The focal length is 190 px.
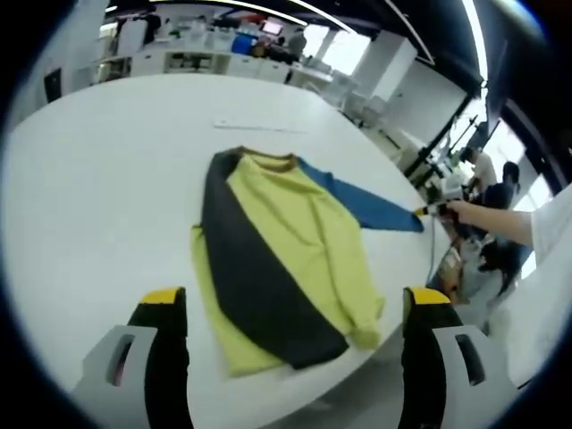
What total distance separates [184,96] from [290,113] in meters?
0.40

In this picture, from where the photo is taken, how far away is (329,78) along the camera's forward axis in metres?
2.69

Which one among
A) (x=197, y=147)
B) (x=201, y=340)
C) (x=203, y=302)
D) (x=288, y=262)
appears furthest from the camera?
(x=197, y=147)

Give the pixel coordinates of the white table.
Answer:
(107, 179)

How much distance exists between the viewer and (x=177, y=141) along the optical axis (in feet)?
1.10

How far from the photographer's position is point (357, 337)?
0.21 m

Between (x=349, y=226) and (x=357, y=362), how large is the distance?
24.8 cm

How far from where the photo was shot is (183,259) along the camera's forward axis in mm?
208

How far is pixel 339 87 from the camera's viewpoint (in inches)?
80.64

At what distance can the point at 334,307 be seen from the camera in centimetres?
24.4

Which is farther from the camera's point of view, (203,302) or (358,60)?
(358,60)

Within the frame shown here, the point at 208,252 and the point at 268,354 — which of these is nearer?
the point at 268,354

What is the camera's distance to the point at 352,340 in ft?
0.72

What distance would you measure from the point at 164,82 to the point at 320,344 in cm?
96.1

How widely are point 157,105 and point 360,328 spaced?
0.71 metres

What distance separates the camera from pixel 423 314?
6.5cm

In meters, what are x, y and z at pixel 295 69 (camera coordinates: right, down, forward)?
(0.019, -1.923, 2.073)

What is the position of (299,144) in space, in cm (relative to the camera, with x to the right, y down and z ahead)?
(1.6, -18.5, 51.2)

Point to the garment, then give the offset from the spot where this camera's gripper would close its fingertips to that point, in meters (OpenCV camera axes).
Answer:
[281, 268], offset (-0.014, 0.031, 0.130)
